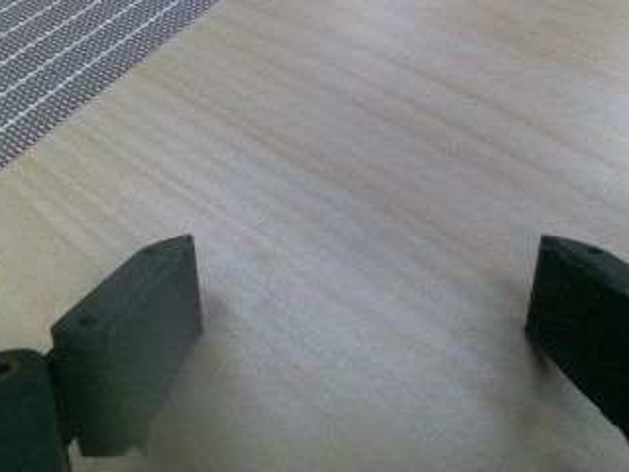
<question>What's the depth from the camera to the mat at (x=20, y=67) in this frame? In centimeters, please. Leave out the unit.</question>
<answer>14.8</answer>
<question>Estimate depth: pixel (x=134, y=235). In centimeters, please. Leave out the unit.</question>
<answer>11.6</answer>
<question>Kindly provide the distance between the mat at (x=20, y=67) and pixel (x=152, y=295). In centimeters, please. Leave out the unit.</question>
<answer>12.6</answer>
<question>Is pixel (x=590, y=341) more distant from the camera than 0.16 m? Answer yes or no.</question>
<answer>No.</answer>
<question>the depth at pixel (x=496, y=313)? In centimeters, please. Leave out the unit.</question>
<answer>10.2</answer>
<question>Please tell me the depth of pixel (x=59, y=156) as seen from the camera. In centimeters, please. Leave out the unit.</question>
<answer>12.9</answer>
